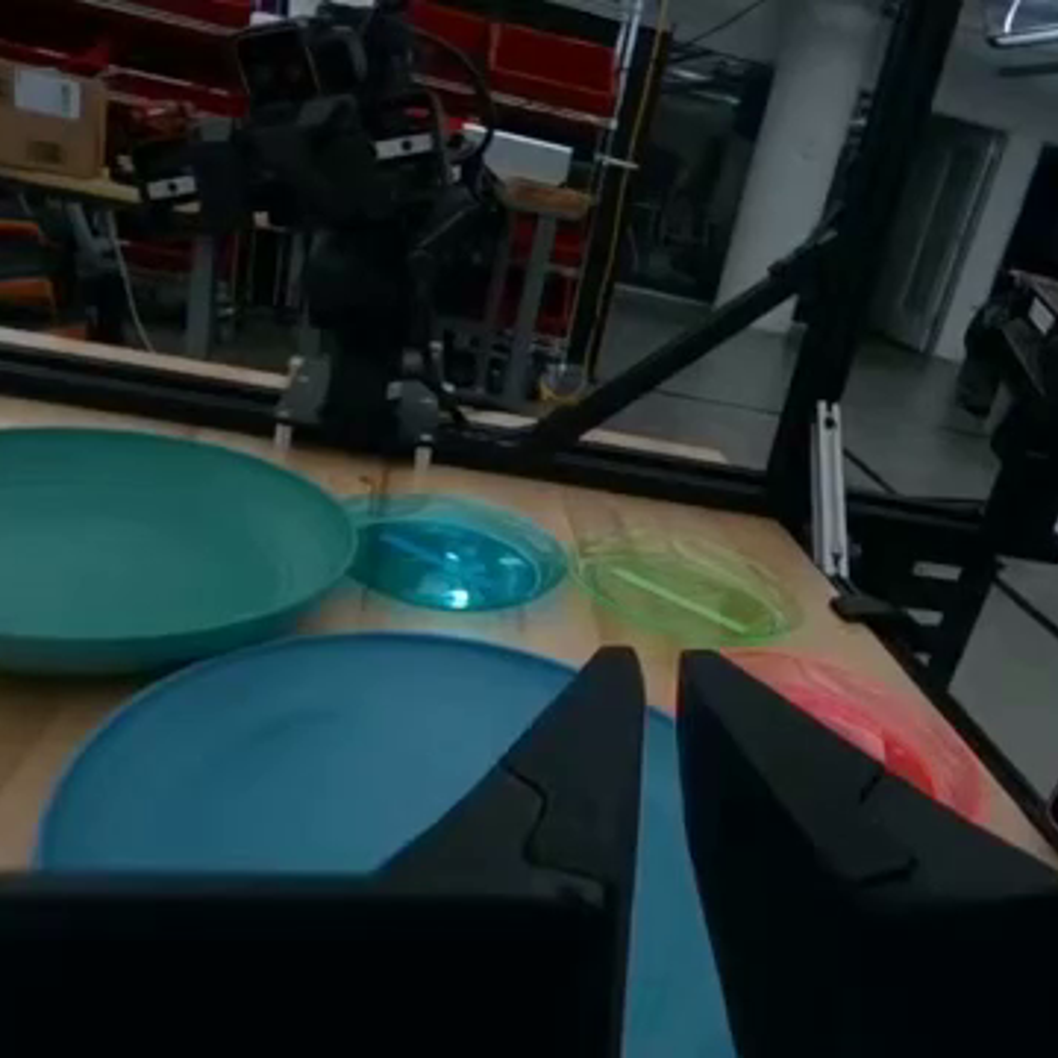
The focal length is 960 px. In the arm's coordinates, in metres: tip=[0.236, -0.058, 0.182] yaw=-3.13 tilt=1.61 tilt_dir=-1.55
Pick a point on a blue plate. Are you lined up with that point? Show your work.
Blue plate: at (315, 780)
Going straight down, the gripper lands: below the picture
Gap right in the picture ≈ -0.078 m
Gap up in the picture ≈ 0.228 m
Picture right, in the arm's axes = (cos(yaw), sin(yaw)) = (cos(-3.13), sin(-3.13)) = (-1.000, -0.012)
Picture up, in the arm's axes = (-sin(yaw), cos(yaw)) = (0.012, -1.000)
Move = gap right × picture right + gap up × picture up = -0.078 × (-1.000, -0.012) + 0.228 × (0.012, -1.000) = (0.081, -0.227) m
Target = tip + move = (0.236, -0.058) + (0.081, -0.227) = (0.317, -0.285) m
Distance to move = √(0.081² + (-0.227)²) = 0.241 m
Lined up (within 0.02 m)? 0.241 ≥ 0.02, so no
